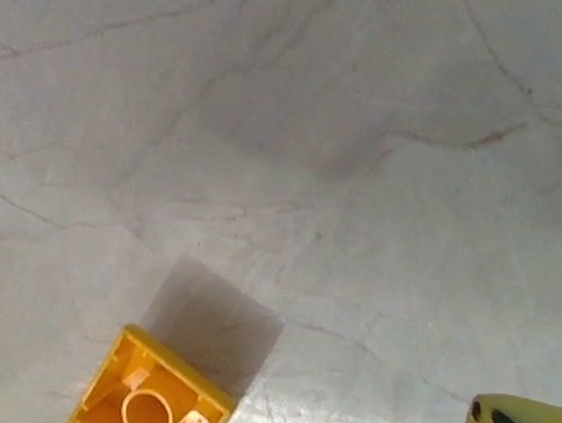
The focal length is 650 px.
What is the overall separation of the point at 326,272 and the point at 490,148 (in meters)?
0.046

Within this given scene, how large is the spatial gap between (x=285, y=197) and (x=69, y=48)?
7.1 centimetres

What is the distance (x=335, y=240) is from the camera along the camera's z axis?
158 millimetres

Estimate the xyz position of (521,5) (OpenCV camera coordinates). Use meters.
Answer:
(0.051, -0.044, 0.144)

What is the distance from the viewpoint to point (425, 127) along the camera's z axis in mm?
151

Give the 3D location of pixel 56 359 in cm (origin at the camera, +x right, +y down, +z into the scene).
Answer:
(-6.5, 4.3, 18.0)

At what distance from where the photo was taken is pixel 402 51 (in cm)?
15.0

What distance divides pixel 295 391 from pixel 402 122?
0.232ft

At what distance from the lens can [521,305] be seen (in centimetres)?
15.1

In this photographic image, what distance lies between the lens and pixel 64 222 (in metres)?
0.174

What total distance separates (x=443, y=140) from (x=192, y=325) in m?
0.077

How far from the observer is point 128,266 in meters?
0.171

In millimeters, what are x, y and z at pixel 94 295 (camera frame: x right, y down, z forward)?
(-52, 24, 175)

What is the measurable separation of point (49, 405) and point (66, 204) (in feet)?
0.197

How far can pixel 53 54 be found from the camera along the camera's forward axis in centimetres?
16.9

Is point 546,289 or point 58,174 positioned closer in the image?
point 546,289

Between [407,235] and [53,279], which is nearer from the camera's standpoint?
[407,235]

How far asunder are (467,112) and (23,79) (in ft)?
0.381

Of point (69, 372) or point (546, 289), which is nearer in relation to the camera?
point (546, 289)

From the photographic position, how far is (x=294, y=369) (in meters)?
0.164

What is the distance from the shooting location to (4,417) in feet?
0.611
